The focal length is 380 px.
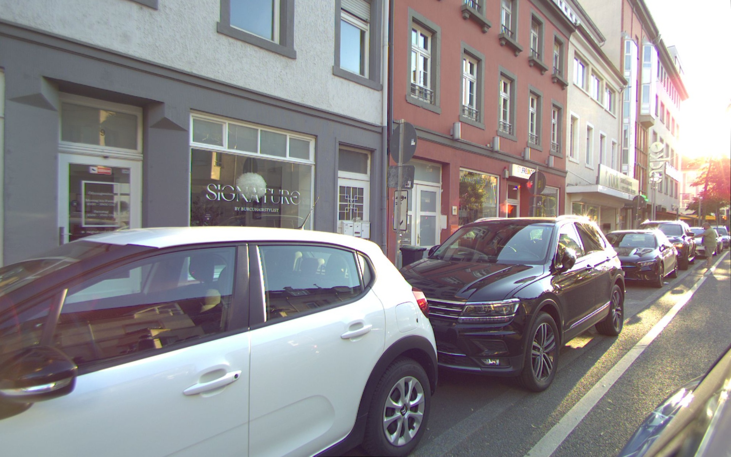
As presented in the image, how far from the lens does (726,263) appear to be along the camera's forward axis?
49.4 ft

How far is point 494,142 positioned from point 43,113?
11066 millimetres

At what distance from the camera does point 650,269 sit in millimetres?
9452

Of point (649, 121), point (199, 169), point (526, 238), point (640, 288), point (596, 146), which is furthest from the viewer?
point (649, 121)

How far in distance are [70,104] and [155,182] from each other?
1450 mm

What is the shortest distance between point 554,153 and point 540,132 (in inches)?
39.6

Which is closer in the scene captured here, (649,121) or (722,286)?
(722,286)

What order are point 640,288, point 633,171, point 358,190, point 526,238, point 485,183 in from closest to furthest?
point 526,238 → point 358,190 → point 640,288 → point 485,183 → point 633,171

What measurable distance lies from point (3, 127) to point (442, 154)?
340 inches

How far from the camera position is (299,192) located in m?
7.95

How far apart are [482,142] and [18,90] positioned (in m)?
10.7

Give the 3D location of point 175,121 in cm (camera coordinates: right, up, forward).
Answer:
(-272, 144, 554)

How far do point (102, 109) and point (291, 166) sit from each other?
378cm

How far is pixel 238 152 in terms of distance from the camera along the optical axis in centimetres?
631

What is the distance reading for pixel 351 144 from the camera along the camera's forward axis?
7986mm

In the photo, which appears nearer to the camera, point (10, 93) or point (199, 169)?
point (10, 93)

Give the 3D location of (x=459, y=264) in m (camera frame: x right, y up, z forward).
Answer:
(1.06, -0.41, 4.04)

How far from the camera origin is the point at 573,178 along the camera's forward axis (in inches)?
681

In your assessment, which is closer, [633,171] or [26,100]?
[26,100]

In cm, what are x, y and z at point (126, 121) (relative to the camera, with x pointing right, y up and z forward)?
(-349, 147, 564)

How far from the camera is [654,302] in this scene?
24.3 ft

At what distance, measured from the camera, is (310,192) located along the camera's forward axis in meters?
7.56

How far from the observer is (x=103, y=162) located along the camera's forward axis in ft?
17.8
